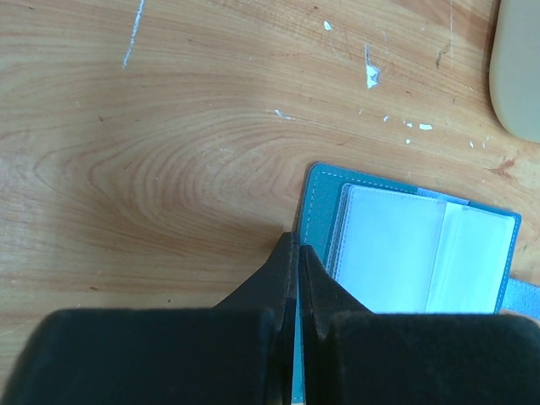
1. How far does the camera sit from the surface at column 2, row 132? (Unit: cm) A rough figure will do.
11
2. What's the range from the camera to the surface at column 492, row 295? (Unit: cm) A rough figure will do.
22
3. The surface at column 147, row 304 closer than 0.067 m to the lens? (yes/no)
no
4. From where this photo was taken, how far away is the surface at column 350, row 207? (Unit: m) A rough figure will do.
0.16
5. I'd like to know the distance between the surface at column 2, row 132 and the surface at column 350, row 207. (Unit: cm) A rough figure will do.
12
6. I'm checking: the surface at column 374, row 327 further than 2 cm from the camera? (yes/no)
yes
